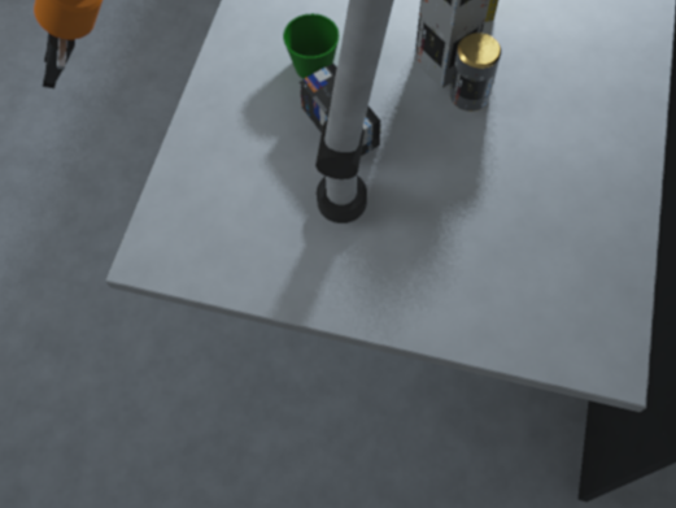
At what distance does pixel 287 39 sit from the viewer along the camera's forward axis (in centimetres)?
123.5

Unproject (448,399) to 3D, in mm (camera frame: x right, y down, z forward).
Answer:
(257, 338, 1805)

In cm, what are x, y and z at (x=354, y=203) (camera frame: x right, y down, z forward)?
(2.5, -7.5, 114.3)

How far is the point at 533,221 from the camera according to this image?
45.81 inches

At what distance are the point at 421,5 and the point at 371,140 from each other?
0.219 m

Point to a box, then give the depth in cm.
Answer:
(450, 11), 110.3 cm

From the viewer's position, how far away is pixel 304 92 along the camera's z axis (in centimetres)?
119.8

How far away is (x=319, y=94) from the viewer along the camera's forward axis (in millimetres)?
1179

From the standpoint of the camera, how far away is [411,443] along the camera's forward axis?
1766 millimetres

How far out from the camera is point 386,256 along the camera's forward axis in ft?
3.757

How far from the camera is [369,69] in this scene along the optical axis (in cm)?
84.5

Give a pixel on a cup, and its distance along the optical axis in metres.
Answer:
(310,42), 1.283 metres

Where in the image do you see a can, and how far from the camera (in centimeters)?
(475,72), 114.9 centimeters

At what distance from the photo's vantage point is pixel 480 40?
1.154 meters
